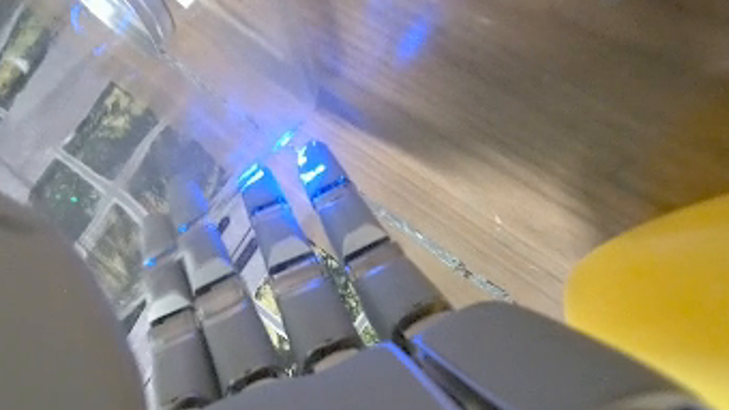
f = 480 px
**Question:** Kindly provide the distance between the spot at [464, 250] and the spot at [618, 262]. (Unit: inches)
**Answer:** 4.9

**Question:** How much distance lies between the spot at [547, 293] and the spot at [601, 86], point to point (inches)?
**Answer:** 4.7

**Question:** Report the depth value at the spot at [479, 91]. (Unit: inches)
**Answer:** 5.2

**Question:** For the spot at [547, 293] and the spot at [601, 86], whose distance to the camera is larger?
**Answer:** spot at [547, 293]

